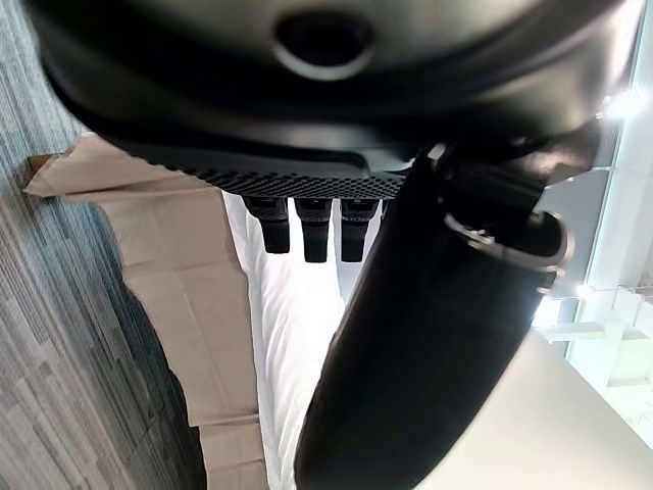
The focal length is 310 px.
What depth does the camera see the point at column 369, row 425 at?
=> approx. 7.9 cm
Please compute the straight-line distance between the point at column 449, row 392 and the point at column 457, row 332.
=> approx. 1.7 cm
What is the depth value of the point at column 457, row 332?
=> approx. 6.9 cm
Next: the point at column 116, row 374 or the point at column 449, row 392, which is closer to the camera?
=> the point at column 449, row 392
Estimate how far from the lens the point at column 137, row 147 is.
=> approx. 6.3 cm
